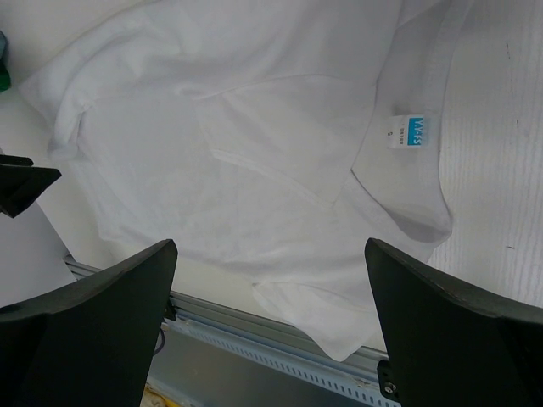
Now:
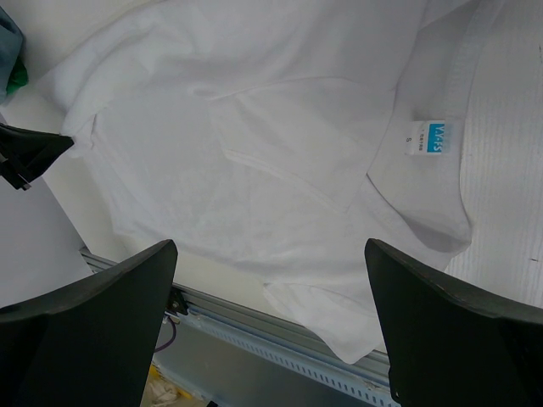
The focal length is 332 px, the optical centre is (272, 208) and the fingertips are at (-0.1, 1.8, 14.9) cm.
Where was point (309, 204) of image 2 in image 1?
[296, 201]
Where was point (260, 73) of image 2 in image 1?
[246, 72]
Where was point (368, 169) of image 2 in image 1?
[352, 164]
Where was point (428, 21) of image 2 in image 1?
[405, 20]
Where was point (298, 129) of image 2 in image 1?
[284, 126]
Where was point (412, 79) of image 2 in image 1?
[392, 75]
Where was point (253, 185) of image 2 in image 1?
[240, 184]
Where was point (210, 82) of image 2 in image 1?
[197, 82]
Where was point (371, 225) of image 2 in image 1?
[356, 220]
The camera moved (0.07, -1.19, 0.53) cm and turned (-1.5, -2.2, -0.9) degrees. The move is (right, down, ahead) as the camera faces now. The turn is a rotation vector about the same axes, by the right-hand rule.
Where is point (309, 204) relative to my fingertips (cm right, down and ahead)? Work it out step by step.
Same point in image 1: (296, 201)
Lens distortion: small
With the camera's turn undone = (296, 201) rotated by (1.5, 2.2, 0.9) degrees = (309, 193)
Parallax in y = 193 - 204 = -11 px
Pixels from centre = 193 - 208 = -15 px
Depth = (focal length * move down - pixels from centre * move ahead) / parallax = (332 * (-1.19) - (-15) * 0.53) / (-11) = (-395.08 - (-7.95)) / (-11) = -387.13 / (-11) = 35.2 cm
Right of the camera = (x - centre x) * depth / focal length = (309 - 272) * 35.2 / 332 = 3.9 cm
Down from the camera = (y - centre y) * depth / focal length = (204 - 208) * 35.2 / 332 = -0.4 cm
From the fingertips = (right, down, depth) - fingertips = (3.9, -0.4, 35.2) - (-0.1, 1.8, 14.9) = (4.0, -2.2, 20.3) cm
If I closed now, would that point be between the fingertips? no
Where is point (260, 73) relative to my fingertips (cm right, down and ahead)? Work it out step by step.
Same point in image 1: (246, 72)
Lens distortion: small
With the camera's turn undone = (246, 72) rotated by (1.5, 2.2, 0.9) degrees = (261, 62)
Parallax in y = 62 - 73 = -11 px
Pixels from centre = 62 - 208 = -146 px
Depth = (focal length * move down - pixels from centre * move ahead) / parallax = (332 * (-1.19) - (-146) * 0.53) / (-11) = (-395.08 - (-77.38)) / (-11) = -317.7 / (-11) = 28.9 cm
Right of the camera = (x - centre x) * depth / focal length = (260 - 272) * 28.9 / 332 = -1.0 cm
Down from the camera = (y - centre y) * depth / focal length = (73 - 208) * 28.9 / 332 = -11.8 cm
From the fingertips = (right, down, depth) - fingertips = (-1.0, -11.8, 28.9) - (-0.1, 1.8, 14.9) = (-0.9, -13.6, 14.0) cm
If I closed now, would that point be between the fingertips? no
